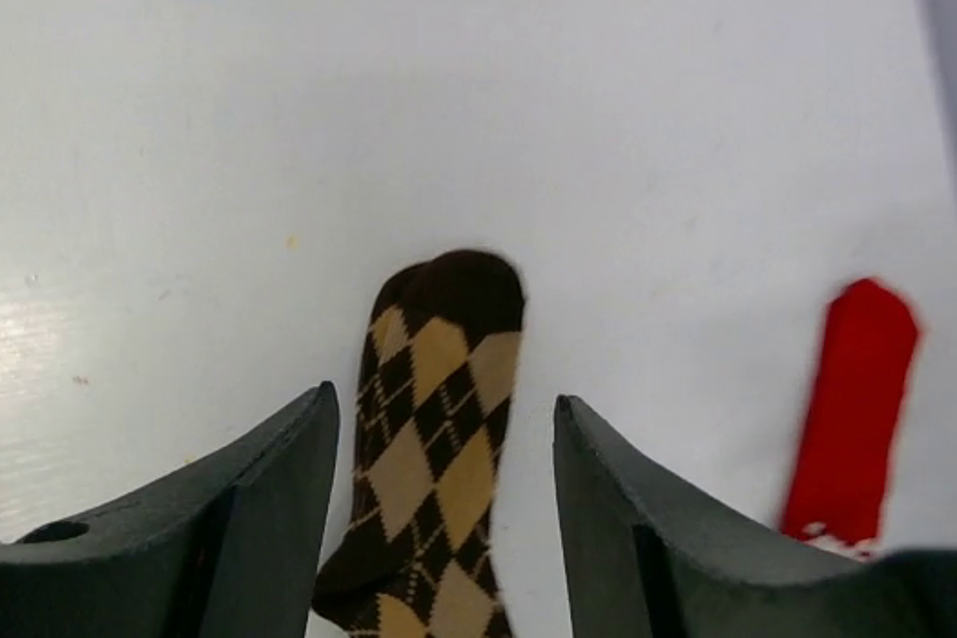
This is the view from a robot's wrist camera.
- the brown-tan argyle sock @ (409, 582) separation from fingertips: 212 mm
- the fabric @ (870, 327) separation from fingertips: 429 mm
